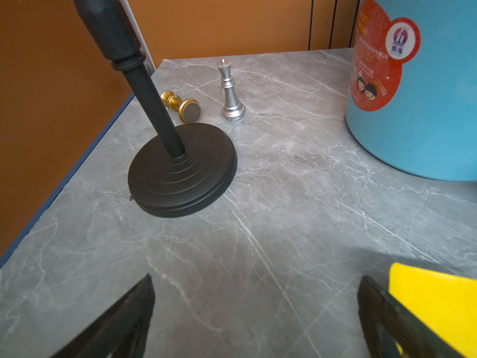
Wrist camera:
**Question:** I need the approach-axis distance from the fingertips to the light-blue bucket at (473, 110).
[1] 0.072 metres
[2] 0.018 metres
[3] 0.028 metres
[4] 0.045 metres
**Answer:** [1]

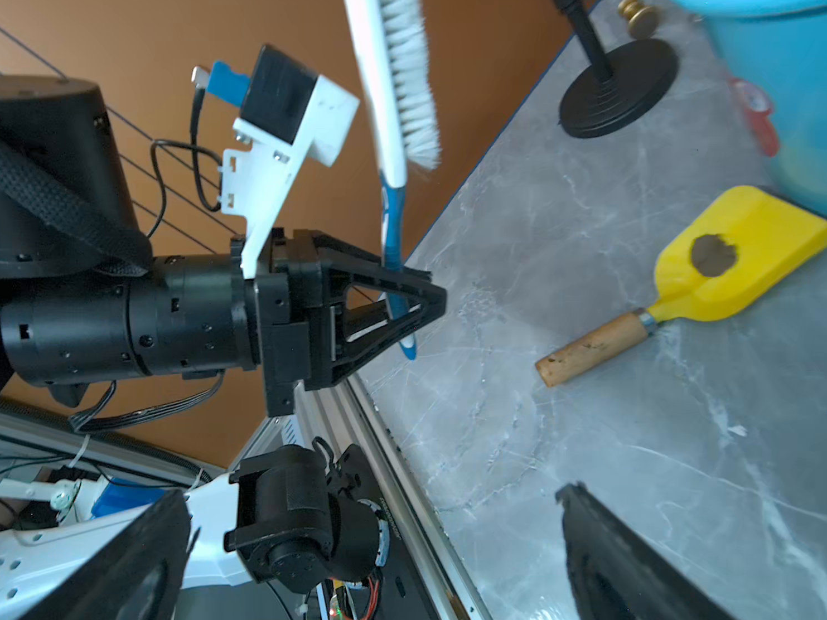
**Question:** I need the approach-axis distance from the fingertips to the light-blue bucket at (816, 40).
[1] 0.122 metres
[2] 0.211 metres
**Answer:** [1]

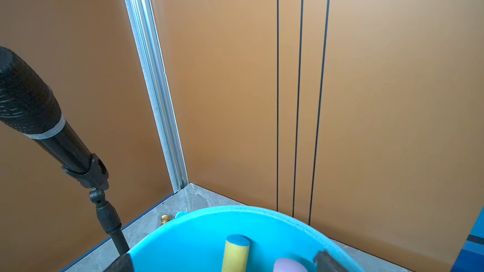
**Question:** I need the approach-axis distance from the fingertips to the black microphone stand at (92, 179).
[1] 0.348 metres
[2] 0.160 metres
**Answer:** [2]

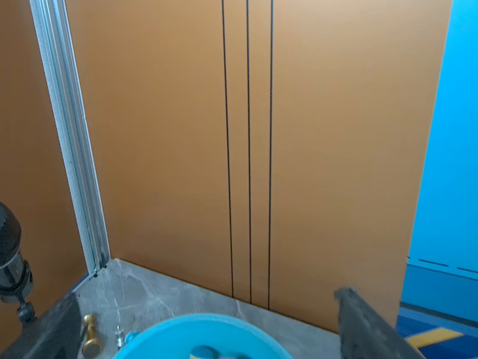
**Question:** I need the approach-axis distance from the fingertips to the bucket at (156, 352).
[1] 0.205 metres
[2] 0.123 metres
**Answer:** [2]

